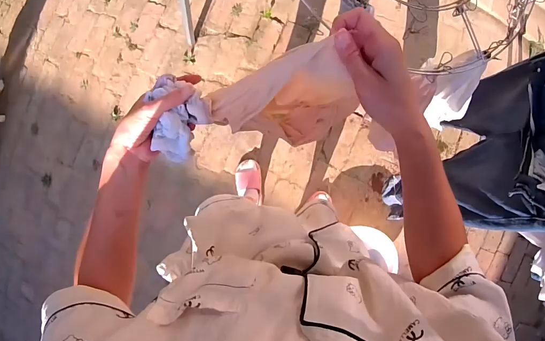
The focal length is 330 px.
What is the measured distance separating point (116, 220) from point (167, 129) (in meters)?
0.122

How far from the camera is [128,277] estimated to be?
360 mm

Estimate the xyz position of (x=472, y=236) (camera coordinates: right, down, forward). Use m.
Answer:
(0.916, 0.336, 1.280)

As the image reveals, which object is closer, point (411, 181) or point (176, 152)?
point (411, 181)

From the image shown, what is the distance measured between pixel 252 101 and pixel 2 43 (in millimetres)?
2032

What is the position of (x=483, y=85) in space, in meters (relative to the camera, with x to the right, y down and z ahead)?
(0.484, -0.165, 0.611)

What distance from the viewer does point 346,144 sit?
52.85 inches

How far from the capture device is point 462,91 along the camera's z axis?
0.454 meters

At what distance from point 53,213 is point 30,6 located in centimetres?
124.9

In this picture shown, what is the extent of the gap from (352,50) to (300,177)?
113.1 cm

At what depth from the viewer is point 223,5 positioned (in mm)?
1338

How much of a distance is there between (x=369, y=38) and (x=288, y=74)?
85 millimetres

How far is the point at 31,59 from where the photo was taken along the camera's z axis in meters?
1.390

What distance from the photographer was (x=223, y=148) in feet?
4.503

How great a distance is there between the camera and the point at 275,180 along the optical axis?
1.372 m

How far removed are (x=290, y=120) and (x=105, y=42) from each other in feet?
4.514

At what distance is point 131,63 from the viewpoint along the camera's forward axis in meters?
1.365

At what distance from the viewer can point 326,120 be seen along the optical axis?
398 mm

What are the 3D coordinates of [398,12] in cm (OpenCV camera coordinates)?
(61.5, -70.1, 132.1)
